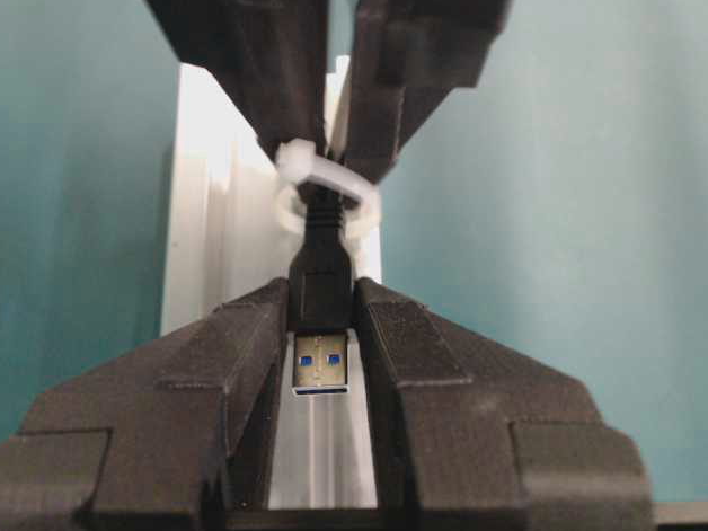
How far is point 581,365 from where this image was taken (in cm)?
20.6

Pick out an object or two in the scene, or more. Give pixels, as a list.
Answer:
- white ring (328,184)
- USB cable (319,279)

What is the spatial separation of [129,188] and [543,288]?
0.131 meters

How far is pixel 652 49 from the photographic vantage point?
245mm

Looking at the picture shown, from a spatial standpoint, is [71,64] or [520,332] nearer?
[520,332]

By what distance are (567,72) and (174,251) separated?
0.142m

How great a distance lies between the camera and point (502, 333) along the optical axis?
20.9 centimetres

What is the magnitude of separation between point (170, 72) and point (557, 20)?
13.3 cm

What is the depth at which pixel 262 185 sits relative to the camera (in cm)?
21.2

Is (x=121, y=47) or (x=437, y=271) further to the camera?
(x=121, y=47)

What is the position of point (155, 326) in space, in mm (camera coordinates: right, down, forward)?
(-58, 18, 208)

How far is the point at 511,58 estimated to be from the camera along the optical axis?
0.243 m

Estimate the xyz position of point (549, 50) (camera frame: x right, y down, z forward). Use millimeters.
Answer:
(66, -73, 244)

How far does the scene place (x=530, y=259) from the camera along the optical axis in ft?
0.713

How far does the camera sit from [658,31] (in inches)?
9.73

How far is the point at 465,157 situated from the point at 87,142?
0.121 metres

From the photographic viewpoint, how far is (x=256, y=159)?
0.214 metres

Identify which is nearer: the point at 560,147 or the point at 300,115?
the point at 300,115
